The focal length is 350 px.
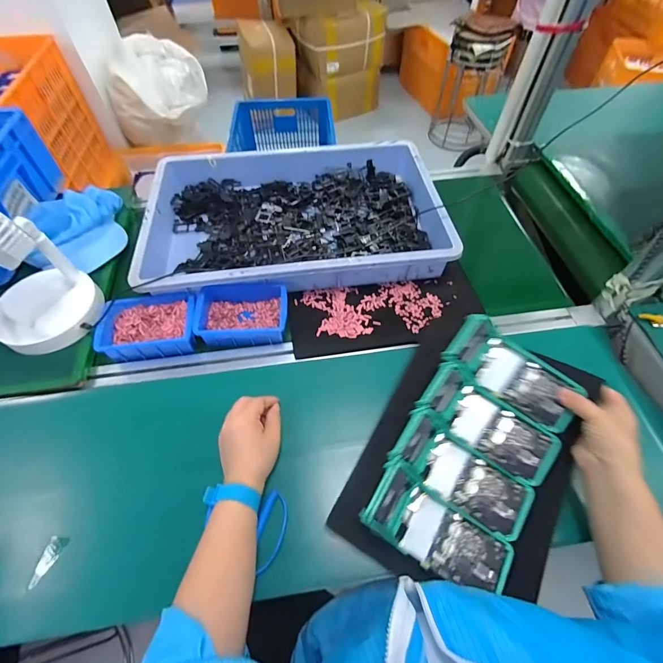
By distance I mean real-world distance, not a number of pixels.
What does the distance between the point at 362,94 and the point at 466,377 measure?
8.201 ft

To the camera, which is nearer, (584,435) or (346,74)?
(584,435)

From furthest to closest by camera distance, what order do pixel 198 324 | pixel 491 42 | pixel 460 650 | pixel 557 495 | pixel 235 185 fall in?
pixel 491 42 → pixel 235 185 → pixel 198 324 → pixel 557 495 → pixel 460 650

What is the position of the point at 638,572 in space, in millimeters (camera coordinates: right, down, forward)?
(320, 252, 365)

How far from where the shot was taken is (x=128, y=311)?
0.59 m

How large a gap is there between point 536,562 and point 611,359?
362 millimetres

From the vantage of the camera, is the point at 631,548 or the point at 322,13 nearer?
the point at 631,548

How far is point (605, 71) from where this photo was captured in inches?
76.33

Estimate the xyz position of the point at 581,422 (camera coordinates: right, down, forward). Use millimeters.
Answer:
(310, 112, 433)

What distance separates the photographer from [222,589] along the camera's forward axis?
35.5 cm

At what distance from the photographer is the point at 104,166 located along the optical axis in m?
1.38

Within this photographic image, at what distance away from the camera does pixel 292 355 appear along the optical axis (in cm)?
58.4

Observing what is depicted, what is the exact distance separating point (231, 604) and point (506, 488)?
34.3cm

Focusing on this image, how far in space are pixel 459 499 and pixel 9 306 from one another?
76.1cm

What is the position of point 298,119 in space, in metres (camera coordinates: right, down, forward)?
(-0.172, -1.123, 1.854)

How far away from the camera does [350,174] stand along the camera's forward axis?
0.80 m

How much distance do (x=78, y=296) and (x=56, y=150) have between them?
864mm

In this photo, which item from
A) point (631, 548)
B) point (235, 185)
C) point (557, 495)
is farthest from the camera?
point (235, 185)

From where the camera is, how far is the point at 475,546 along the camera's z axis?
0.41 m

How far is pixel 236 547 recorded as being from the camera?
0.38 m

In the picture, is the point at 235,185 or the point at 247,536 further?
the point at 235,185

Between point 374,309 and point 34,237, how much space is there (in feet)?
1.74

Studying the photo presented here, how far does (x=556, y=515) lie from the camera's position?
42.7 cm
